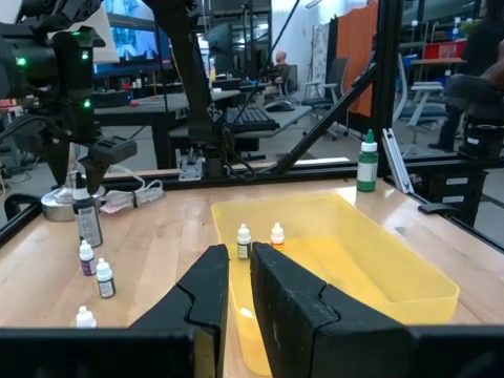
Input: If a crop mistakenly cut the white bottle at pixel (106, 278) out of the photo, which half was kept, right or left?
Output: right
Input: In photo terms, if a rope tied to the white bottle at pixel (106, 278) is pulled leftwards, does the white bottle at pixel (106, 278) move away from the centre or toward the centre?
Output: away from the centre
